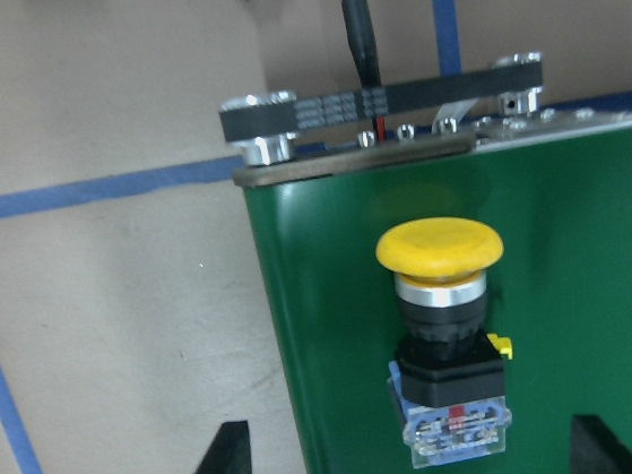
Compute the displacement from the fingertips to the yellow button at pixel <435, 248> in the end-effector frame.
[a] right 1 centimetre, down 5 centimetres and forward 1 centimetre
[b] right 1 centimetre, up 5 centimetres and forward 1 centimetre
b

